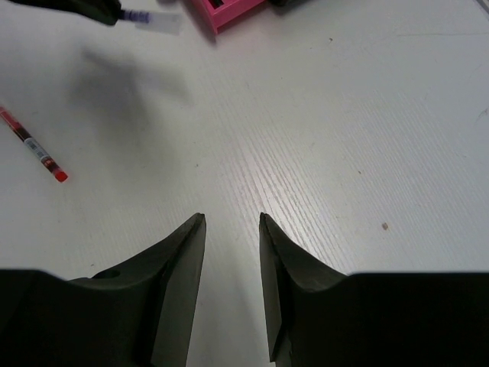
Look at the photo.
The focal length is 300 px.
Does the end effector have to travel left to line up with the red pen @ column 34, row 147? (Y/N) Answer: Y
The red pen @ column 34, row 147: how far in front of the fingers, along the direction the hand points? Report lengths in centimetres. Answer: It's 13.8 cm.
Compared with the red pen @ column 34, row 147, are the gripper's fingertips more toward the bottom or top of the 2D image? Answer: The gripper's fingertips are nearer the bottom of the 2D image than the red pen @ column 34, row 147.
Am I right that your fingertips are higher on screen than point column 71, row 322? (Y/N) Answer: Y.
